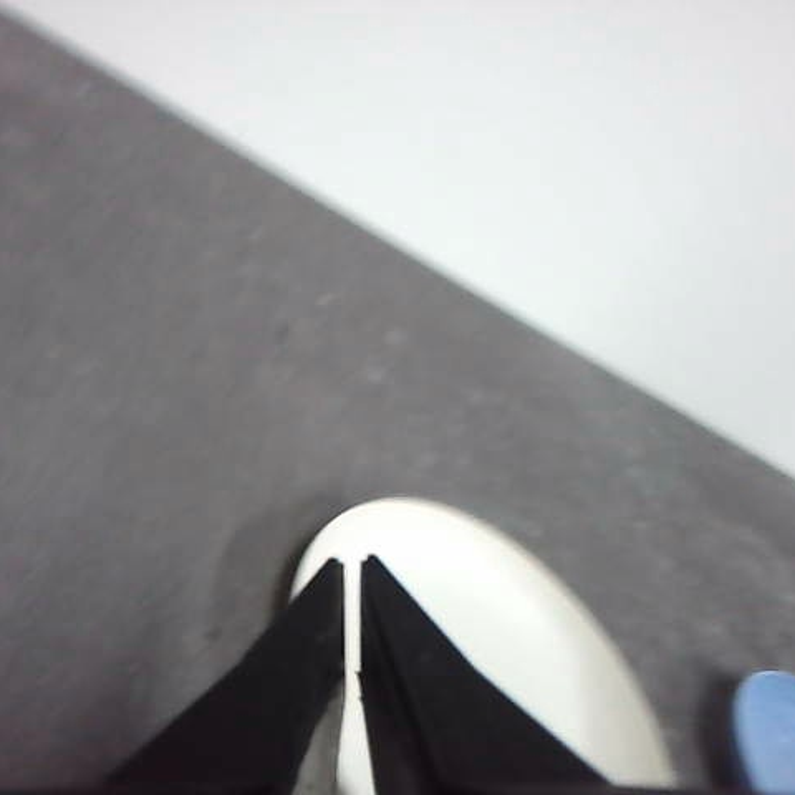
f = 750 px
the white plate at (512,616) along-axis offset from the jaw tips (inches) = 9.3
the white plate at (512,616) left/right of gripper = right
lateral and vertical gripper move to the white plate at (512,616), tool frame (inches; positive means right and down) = [3.3, 7.2]
